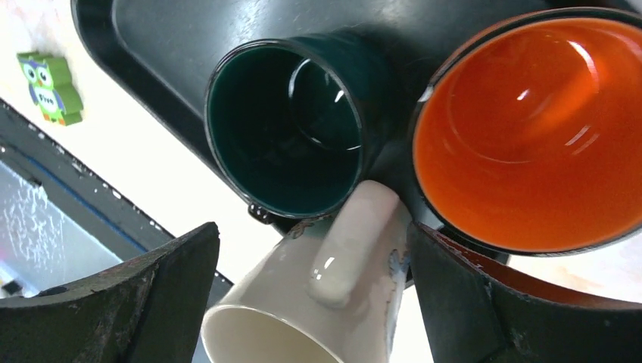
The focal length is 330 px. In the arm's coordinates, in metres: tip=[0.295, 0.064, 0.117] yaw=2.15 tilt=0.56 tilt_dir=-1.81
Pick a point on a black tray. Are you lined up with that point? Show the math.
Black tray: pixel (157, 41)
Spot straight below the gripper: (327, 210)
Offset right in the picture: about -0.186 m
Offset up in the picture: about 0.068 m
Picture right, in the arm's axes = (cos(yaw), sin(yaw)) = (cos(2.15), sin(2.15)) = (-0.547, 0.837)
Picture up, in the arm's axes = (-sin(yaw), cos(yaw)) = (-0.837, -0.547)
Move = offset right * picture right + offset up * picture up = -0.186 * (-0.547, 0.837) + 0.068 * (-0.837, -0.547) = (0.045, -0.193) m
Target = tip + move = (0.295, 0.064) + (0.045, -0.193) = (0.340, -0.129) m
Distance to move = sqrt(0.045^2 + (-0.193)^2) = 0.198 m
Lined up (within 0.02 m)? 0.198 >= 0.02, so no
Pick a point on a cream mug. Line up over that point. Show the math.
Cream mug: pixel (308, 311)
Spot straight below the gripper: (327, 210)
Offset right in the picture: about 0.011 m (as if seen from straight overhead; perspective puts the point's pixel left of the landing spot)
Offset up in the picture: about -0.019 m
Picture right, in the arm's axes = (cos(yaw), sin(yaw)) = (cos(2.15), sin(2.15)) = (-0.547, 0.837)
Picture up, in the arm's axes = (-sin(yaw), cos(yaw)) = (-0.837, -0.547)
Move = offset right * picture right + offset up * picture up = 0.011 * (-0.547, 0.837) + (-0.019) * (-0.837, -0.547) = (0.010, 0.020) m
Target = tip + move = (0.295, 0.064) + (0.010, 0.020) = (0.305, 0.084) m
Distance to move = sqrt(0.010^2 + 0.020^2) = 0.022 m
Lined up already (within 0.02 m)? 0.022 >= 0.02, so no
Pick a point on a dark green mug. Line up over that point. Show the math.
Dark green mug: pixel (301, 90)
Spot straight below the gripper: (327, 210)
Offset right in the picture: about -0.050 m
Offset up in the picture: about 0.041 m
Picture right, in the arm's axes = (cos(yaw), sin(yaw)) = (cos(2.15), sin(2.15)) = (-0.547, 0.837)
Picture up, in the arm's axes = (-sin(yaw), cos(yaw)) = (-0.837, -0.547)
Move = offset right * picture right + offset up * picture up = -0.050 * (-0.547, 0.837) + 0.041 * (-0.837, -0.547) = (-0.007, -0.064) m
Target = tip + move = (0.295, 0.064) + (-0.007, -0.064) = (0.288, 0.000) m
Distance to move = sqrt((-0.007)^2 + (-0.064)^2) = 0.064 m
Lined up already (within 0.02 m)? 0.064 >= 0.02, so no
